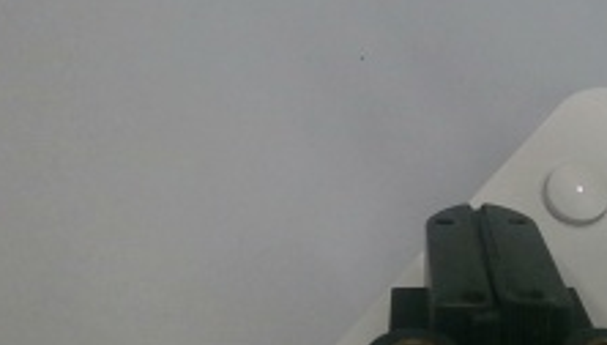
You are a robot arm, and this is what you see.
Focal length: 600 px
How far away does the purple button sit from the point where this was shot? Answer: I don't see any purple button in this image.
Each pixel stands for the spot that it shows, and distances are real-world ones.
How far is it from the point at (x=64, y=209) over to the point at (x=370, y=86)? Answer: 9.1 cm.
From this vantage point, how far off is the round button? Answer: 12.1 cm.
What is the depth value of the point at (x=411, y=310)? Answer: 8.3 cm.
